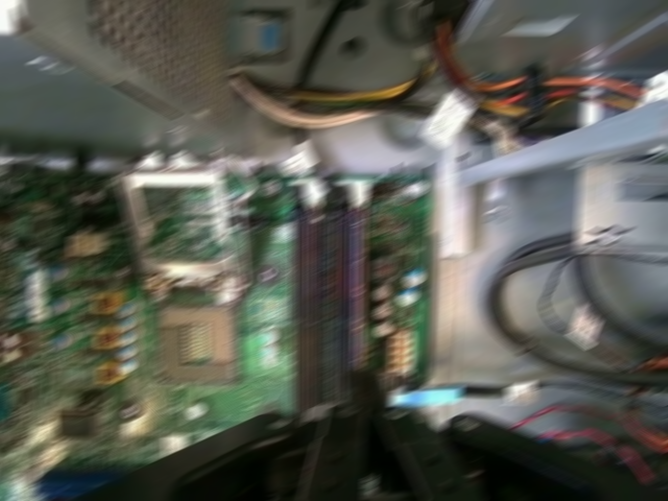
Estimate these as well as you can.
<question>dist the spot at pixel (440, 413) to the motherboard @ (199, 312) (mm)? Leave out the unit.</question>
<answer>140</answer>
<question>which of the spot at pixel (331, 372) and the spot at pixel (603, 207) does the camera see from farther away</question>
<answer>spot at pixel (331, 372)</answer>
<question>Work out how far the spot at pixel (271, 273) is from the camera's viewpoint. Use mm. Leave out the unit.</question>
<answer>209</answer>
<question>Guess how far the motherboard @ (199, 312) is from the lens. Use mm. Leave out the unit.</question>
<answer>210</answer>
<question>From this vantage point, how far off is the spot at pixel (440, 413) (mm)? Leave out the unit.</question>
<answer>225</answer>
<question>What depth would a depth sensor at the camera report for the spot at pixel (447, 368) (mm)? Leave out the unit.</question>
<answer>227</answer>
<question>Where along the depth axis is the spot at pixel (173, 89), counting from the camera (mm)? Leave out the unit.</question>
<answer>119</answer>
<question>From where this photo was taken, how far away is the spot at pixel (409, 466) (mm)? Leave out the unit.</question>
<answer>85</answer>
